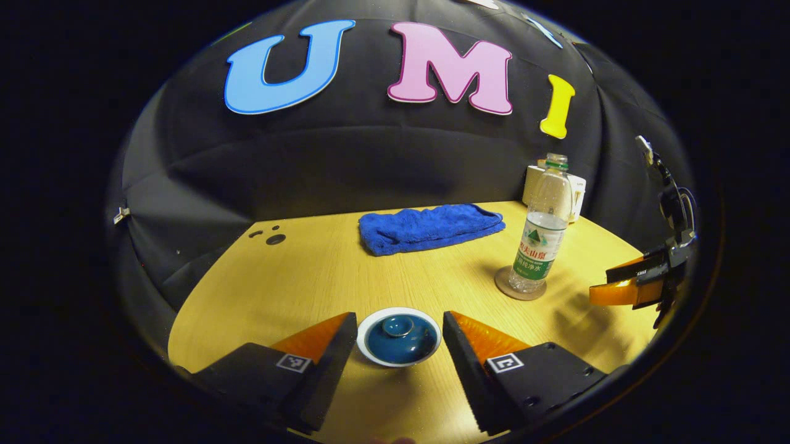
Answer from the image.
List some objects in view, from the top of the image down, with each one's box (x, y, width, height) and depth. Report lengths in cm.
clear plastic bottle: [508, 153, 65, 141], 18.9 cm
blue towel: [359, 204, 146, 52], 40.9 cm
blue lidded bowl: [357, 307, 84, 60], 13.1 cm

